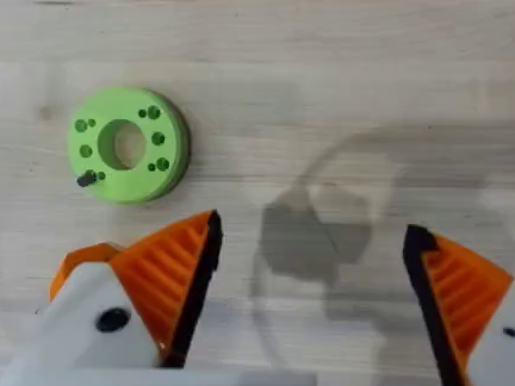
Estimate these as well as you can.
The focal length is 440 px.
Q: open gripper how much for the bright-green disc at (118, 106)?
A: 9.1 cm
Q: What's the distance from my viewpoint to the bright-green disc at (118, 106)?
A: 32.0 cm
